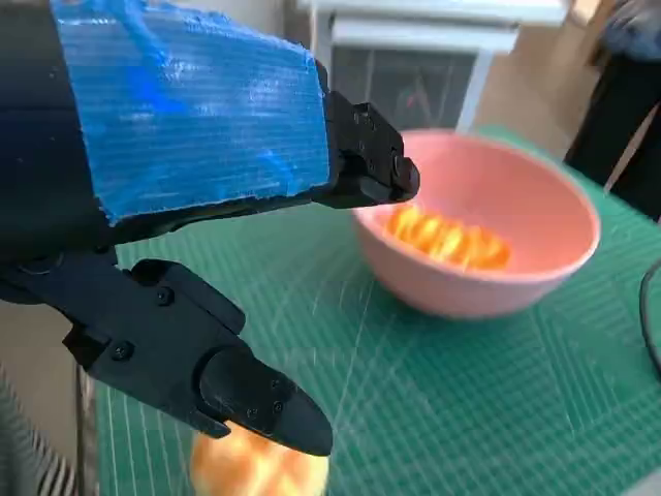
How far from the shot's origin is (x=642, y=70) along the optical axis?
101.8cm

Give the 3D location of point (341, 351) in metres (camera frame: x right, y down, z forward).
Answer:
(0.009, 0.078, 0.312)

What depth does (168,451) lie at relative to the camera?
0.827 feet

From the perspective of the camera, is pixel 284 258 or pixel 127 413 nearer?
pixel 127 413

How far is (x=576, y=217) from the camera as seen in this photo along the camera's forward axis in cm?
32.1

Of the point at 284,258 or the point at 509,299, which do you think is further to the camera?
the point at 284,258

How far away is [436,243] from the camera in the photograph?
0.31 metres

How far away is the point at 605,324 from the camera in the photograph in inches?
13.59

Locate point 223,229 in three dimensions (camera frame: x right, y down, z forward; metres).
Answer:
(-0.106, -0.021, 0.408)

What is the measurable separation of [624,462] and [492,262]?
15.4 centimetres

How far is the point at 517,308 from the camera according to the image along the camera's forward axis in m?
0.29

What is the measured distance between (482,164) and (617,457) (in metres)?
0.26

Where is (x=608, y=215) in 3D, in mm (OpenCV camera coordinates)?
(322, -41, 462)

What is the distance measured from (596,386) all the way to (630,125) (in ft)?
3.65

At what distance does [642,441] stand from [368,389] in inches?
7.42

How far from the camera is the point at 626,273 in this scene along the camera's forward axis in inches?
15.47

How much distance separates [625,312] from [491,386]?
0.531 ft

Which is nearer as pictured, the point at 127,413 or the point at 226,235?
the point at 127,413

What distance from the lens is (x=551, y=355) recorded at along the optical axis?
0.32 metres

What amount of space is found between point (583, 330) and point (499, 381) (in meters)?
0.10

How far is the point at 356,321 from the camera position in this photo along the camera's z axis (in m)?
0.33
